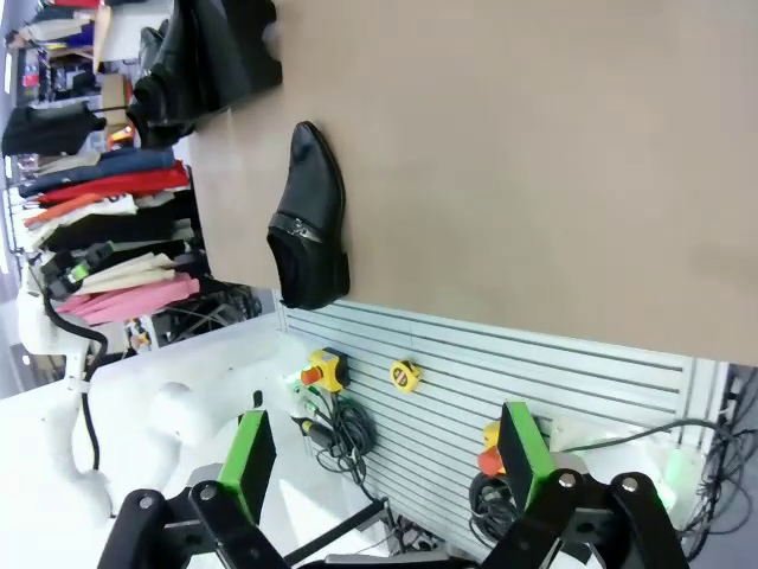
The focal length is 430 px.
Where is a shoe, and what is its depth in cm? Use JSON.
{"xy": [303, 237], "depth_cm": 58.5}
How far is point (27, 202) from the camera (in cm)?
142.8
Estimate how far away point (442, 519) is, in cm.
86.4
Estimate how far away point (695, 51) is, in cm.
23.2
